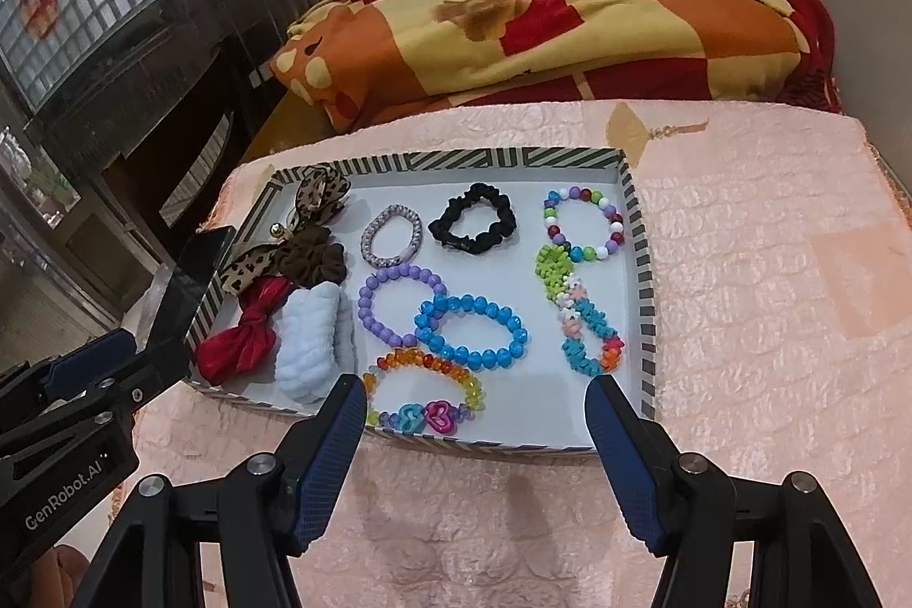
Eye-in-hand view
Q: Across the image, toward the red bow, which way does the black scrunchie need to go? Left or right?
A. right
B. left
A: B
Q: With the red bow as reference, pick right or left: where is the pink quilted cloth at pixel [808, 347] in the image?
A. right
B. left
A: A
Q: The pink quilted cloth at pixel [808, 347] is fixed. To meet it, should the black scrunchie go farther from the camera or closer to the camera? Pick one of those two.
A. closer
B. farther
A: A
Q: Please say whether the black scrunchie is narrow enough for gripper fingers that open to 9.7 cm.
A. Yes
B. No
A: A
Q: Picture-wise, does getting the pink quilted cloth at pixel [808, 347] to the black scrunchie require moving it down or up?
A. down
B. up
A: B
